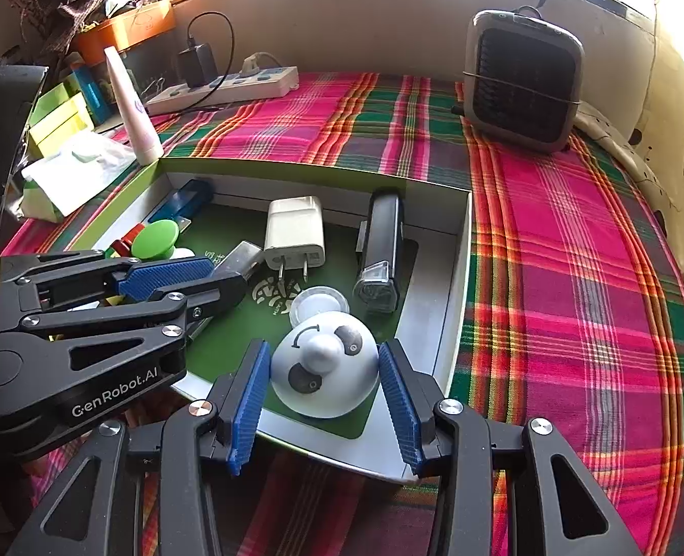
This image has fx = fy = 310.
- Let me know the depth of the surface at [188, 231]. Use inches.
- It's 8.1 in away.
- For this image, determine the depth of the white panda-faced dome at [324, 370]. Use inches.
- Around 4.4 in.
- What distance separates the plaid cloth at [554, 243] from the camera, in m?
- About 0.182 m from the camera.
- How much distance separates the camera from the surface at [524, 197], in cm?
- The surface at [524, 197] sits about 21.2 cm away.
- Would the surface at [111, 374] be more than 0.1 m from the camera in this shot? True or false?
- false
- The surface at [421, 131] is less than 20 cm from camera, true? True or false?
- false
